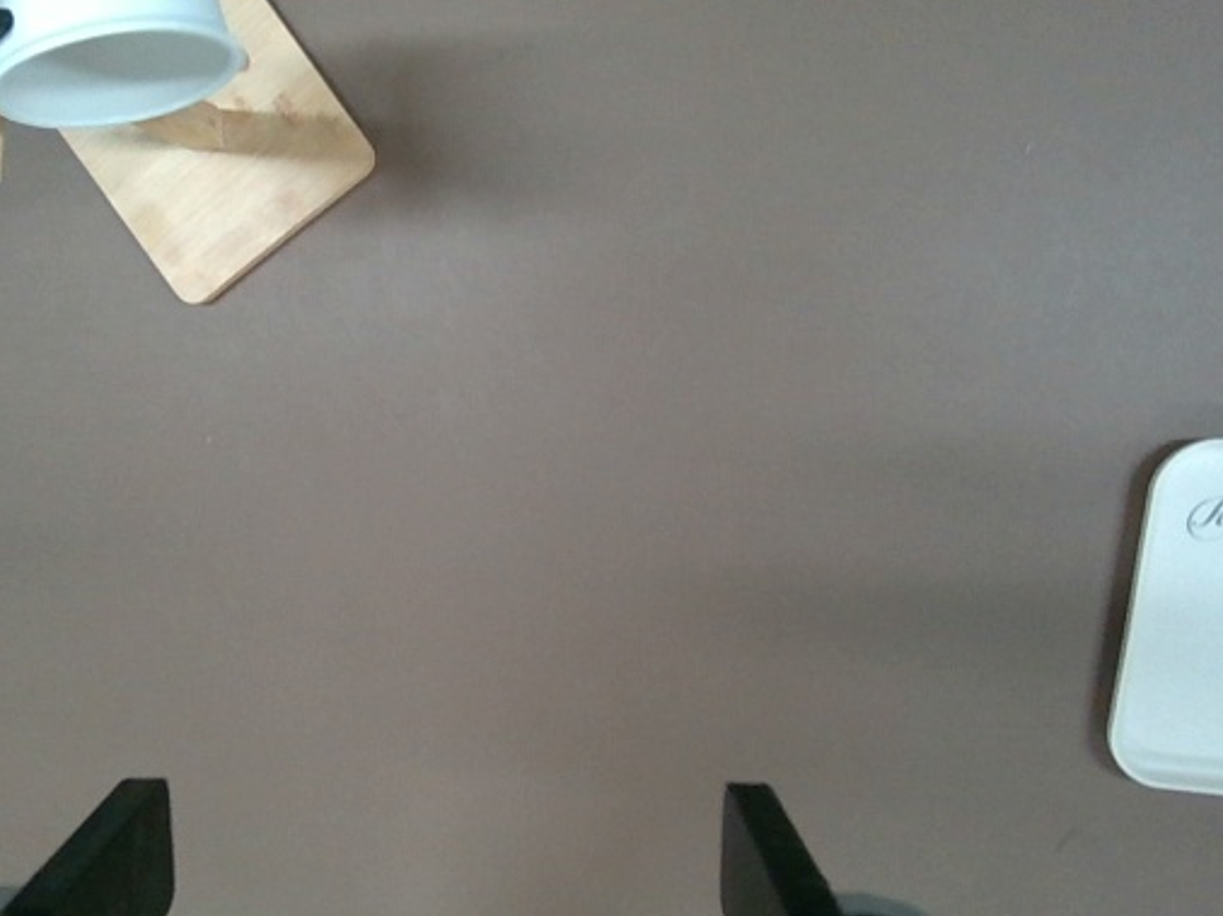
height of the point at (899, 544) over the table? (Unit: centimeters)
0.0
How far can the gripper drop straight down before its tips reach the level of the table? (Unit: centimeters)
45.4
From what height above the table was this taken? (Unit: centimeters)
60.5
